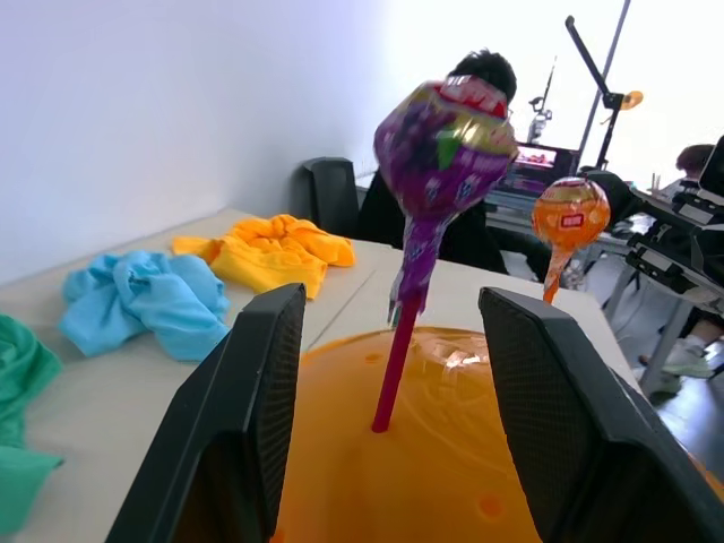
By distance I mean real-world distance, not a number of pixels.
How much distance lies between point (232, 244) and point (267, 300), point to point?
68.5 cm.
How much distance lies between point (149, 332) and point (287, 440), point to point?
52.6 cm.
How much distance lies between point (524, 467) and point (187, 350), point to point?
47.5 cm.
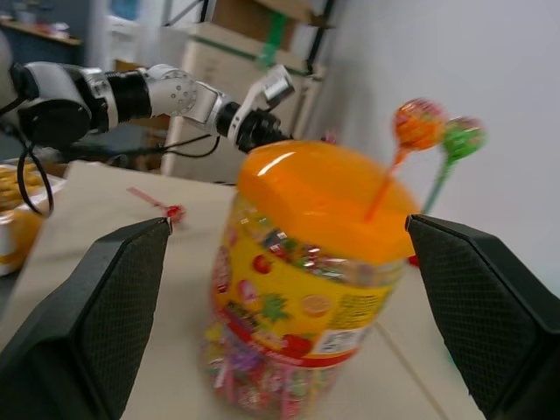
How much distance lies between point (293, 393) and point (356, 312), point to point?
8.8 cm.
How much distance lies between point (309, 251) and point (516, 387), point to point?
15.8 cm.
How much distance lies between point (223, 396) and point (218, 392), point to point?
0.6 cm.
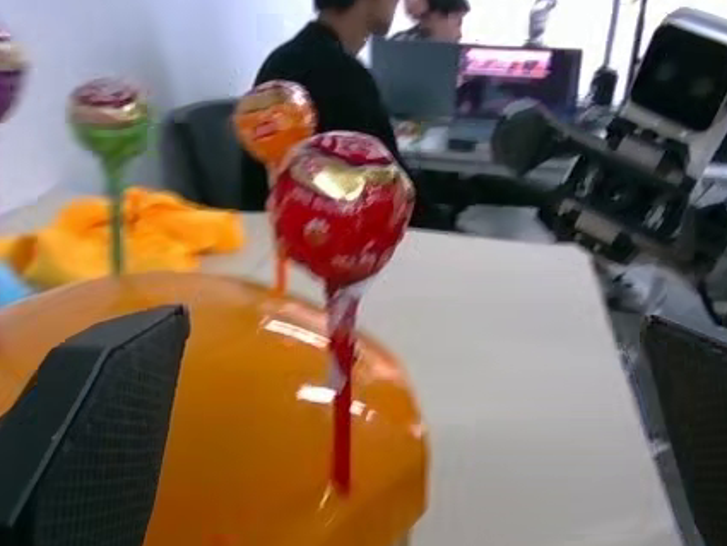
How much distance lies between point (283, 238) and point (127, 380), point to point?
4.9 cm.
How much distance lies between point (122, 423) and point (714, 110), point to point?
28.9 cm.
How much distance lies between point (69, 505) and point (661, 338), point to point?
8.0 cm.
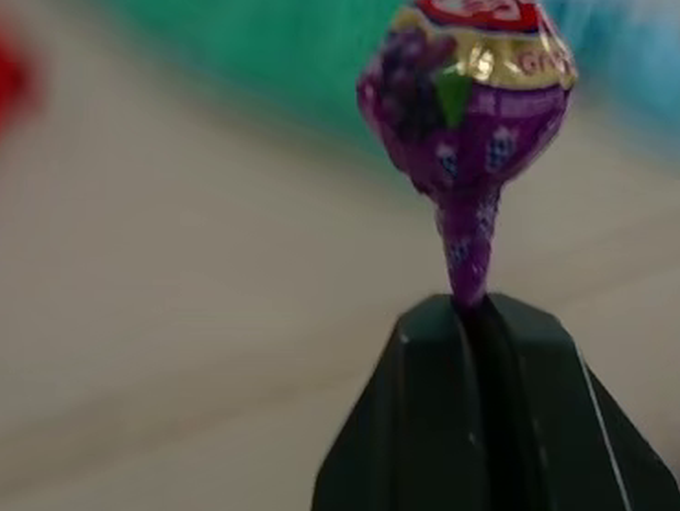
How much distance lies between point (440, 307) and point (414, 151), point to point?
1.9 cm.
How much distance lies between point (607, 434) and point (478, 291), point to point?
2.9 cm.
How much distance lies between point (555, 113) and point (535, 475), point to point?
4.5 cm.
